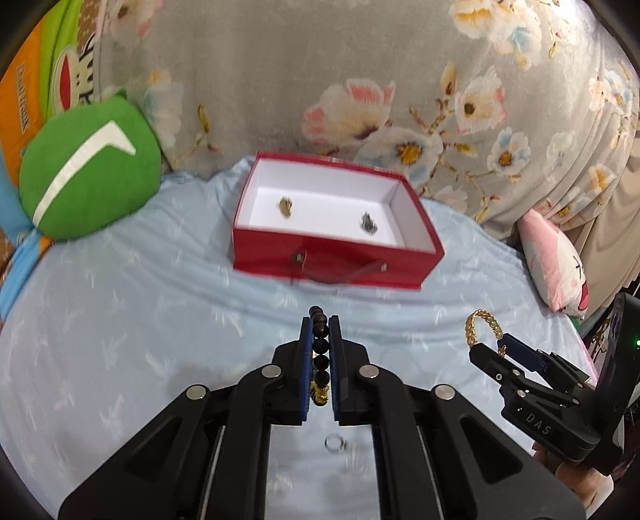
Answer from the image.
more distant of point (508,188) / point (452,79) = point (508,188)
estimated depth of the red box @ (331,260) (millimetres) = 352
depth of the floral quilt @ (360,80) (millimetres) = 383
